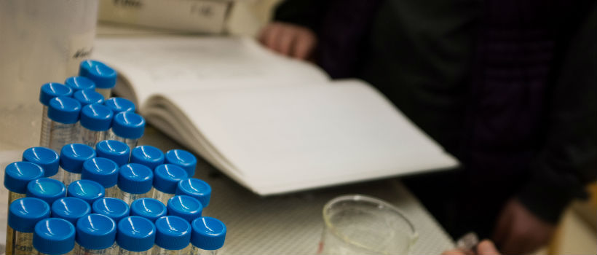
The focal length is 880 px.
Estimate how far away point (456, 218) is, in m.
1.33
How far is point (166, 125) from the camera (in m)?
0.96
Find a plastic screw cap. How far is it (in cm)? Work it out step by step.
Location: (27, 213)
Edges: (8, 222), (47, 204)
Span in the image = √((47 − 8)² + (222 − 204)²) = 43 px
True span ≈ 3.1 cm
Distance = focal length × true span ÷ span in the image = 880 × 3.1 ÷ 43 = 63.4 cm
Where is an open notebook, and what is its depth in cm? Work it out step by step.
Location: (268, 115)
Edges: (93, 57), (454, 165)
Span in the image = √((454 − 93)² + (165 − 57)²) = 377 px
True span ≈ 44.0 cm
Distance = focal length × true span ÷ span in the image = 880 × 44.0 ÷ 377 = 102.7 cm
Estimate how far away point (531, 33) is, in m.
1.19
